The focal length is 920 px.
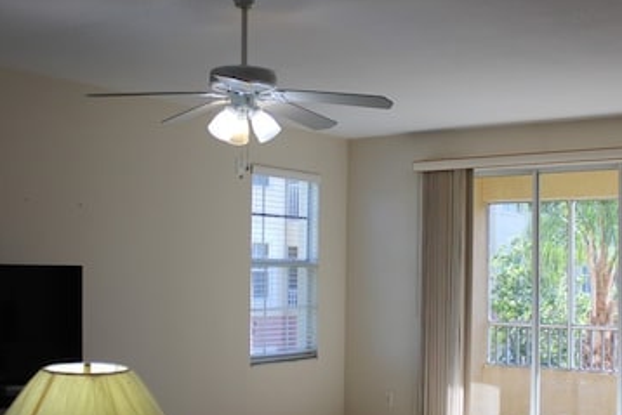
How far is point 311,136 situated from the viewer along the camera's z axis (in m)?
7.21

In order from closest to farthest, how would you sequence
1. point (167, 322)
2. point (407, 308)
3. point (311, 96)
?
point (311, 96)
point (167, 322)
point (407, 308)

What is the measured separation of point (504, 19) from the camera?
4.01 meters

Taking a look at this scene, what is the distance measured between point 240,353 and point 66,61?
8.18ft

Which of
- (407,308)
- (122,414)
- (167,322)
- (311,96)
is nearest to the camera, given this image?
(122,414)

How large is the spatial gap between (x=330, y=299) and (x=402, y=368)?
790 mm

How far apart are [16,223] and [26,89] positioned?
2.48 feet

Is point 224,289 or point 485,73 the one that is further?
point 224,289

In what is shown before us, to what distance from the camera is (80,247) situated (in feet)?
18.1

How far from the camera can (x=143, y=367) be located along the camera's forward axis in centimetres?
583

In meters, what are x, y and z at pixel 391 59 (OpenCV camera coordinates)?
(0.42, -0.76, 4.79)

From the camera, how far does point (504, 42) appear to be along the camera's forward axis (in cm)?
439

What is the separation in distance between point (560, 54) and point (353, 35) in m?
1.09

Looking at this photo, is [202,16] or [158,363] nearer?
[202,16]

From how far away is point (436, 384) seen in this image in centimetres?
690

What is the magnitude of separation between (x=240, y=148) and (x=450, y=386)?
2.36m

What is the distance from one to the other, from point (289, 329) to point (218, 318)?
0.85 metres

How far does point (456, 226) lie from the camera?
692 centimetres

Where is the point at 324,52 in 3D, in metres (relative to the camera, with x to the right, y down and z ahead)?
(0.07, -0.77, 4.66)

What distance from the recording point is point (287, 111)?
4.18 meters

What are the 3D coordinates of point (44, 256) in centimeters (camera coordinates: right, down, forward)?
(-151, 28, 531)

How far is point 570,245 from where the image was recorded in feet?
21.4
